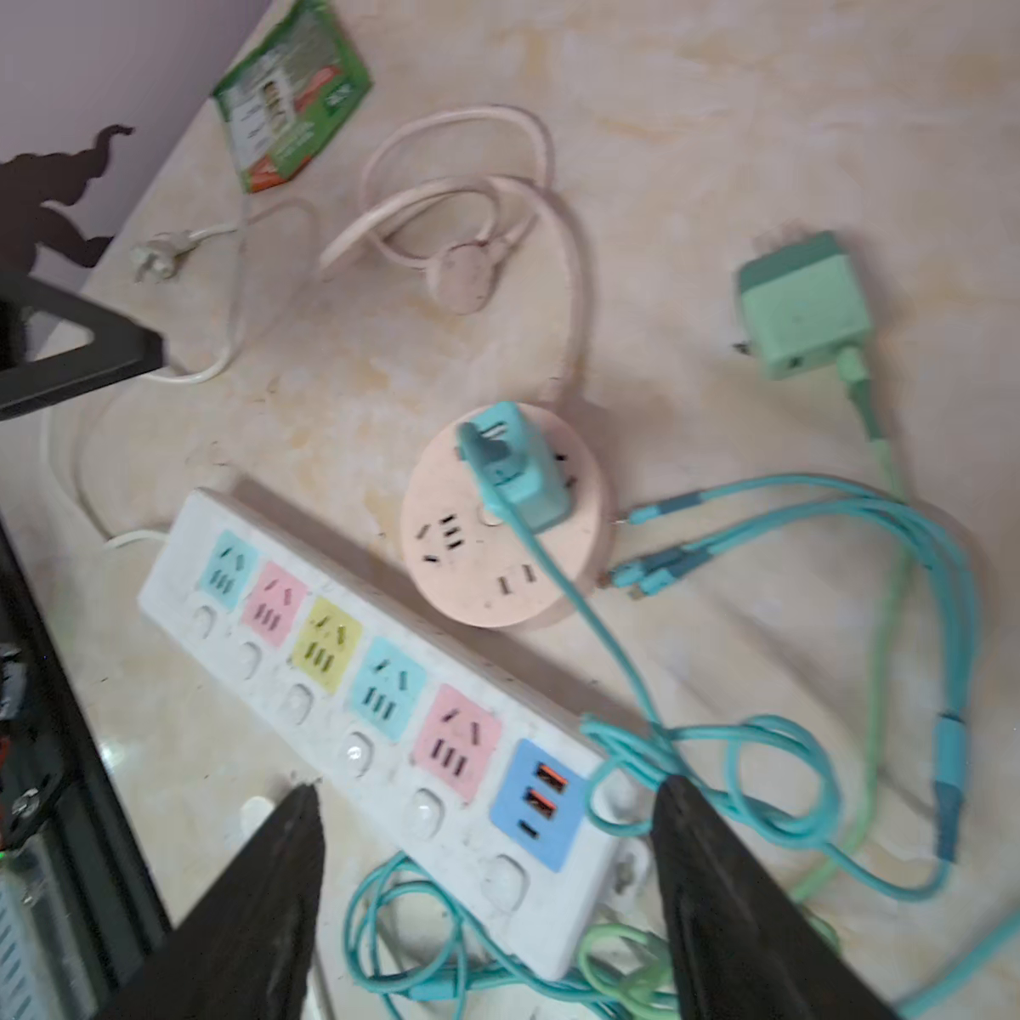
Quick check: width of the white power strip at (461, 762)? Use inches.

about 3.3 in

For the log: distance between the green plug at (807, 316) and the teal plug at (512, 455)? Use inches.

about 5.2 in

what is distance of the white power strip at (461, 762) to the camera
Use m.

about 0.240 m

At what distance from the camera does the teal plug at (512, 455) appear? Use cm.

about 21.6 cm

